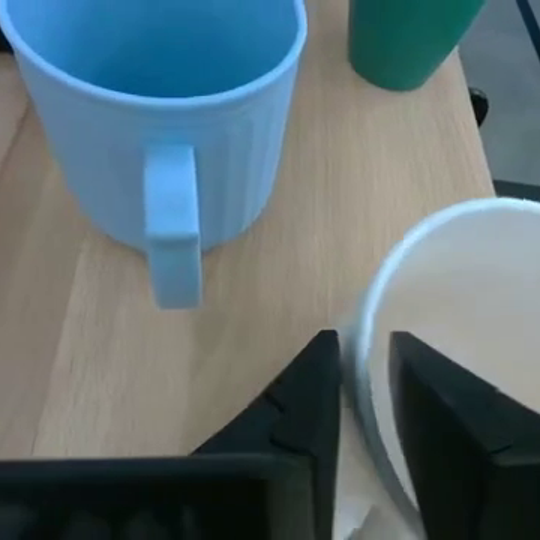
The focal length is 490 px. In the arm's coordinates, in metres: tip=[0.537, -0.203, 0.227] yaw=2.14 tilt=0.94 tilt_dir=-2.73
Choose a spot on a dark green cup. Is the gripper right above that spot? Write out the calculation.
Dark green cup: pixel (407, 32)
Spot straight below the gripper: (375, 350)
Error right in the image ≈ 0.037 m
Error up in the image ≈ 0.192 m
Image right, in the arm's axes = (cos(yaw), sin(yaw)) = (cos(2.14), sin(2.14)) = (-0.539, 0.842)
Image up, in the arm's axes = (-sin(yaw), cos(yaw)) = (-0.842, -0.539)
Move = error right * image right + error up * image up = 0.037 * (-0.539, 0.842) + 0.192 * (-0.842, -0.539) = (-0.182, -0.072) m
Goal = tip + move = (0.537, -0.203) + (-0.182, -0.072) = (0.355, -0.275) m
Distance to move = sqrt((-0.182)^2 + (-0.072)^2) = 0.196 m
Lined up (within 0.02 m)? 0.196 >= 0.02, so no
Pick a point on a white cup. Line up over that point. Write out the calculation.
White cup: pixel (506, 282)
Spot straight below the gripper: (375, 350)
Error right in the image ≈ 0.054 m
Error up in the image ≈ 0.039 m
Image right, in the arm's axes = (cos(yaw), sin(yaw)) = (cos(2.14), sin(2.14)) = (-0.539, 0.842)
Image up, in the arm's axes = (-sin(yaw), cos(yaw)) = (-0.842, -0.539)
Move = error right * image right + error up * image up = 0.054 * (-0.539, 0.842) + 0.039 * (-0.842, -0.539) = (-0.062, 0.024) m
Goal = tip + move = (0.537, -0.203) + (-0.062, 0.024) = (0.475, -0.179) m
Distance to move = sqrt((-0.062)^2 + 0.024^2) = 0.066 m
Lined up already (within 0.02 m)? 0.066 >= 0.02, so no
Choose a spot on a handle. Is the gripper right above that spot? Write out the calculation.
Handle: pixel (173, 240)
Spot straight below the gripper: (375, 350)
Error right in the image ≈ -0.049 m
Error up in the image ≈ 0.028 m
Image right, in the arm's axes = (cos(yaw), sin(yaw)) = (cos(2.14), sin(2.14)) = (-0.539, 0.842)
Image up, in the arm's axes = (-sin(yaw), cos(yaw)) = (-0.842, -0.539)
Move = error right * image right + error up * image up = -0.049 * (-0.539, 0.842) + 0.028 * (-0.842, -0.539) = (0.003, -0.056) m
Goal = tip + move = (0.537, -0.203) + (0.003, -0.056) = (0.540, -0.259) m
Distance to move = sqrt(0.003^2 + (-0.056)^2) = 0.056 m
Lined up (within 0.02 m)? 0.056 >= 0.02, so no
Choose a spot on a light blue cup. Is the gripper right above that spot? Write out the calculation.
Light blue cup: pixel (159, 75)
Spot straight below the gripper: (375, 350)
Error right in the image ≈ -0.072 m
Error up in the image ≈ 0.128 m
Image right, in the arm's axes = (cos(yaw), sin(yaw)) = (cos(2.14), sin(2.14)) = (-0.539, 0.842)
Image up, in the arm's axes = (-sin(yaw), cos(yaw)) = (-0.842, -0.539)
Move = error right * image right + error up * image up = -0.072 * (-0.539, 0.842) + 0.128 * (-0.842, -0.539) = (-0.069, -0.130) m
Goal = tip + move = (0.537, -0.203) + (-0.069, -0.130) = (0.468, -0.333) m
Distance to move = sqrt((-0.069)^2 + (-0.130)^2) = 0.147 m
Lined up (within 0.02 m)? 0.147 >= 0.02, so no
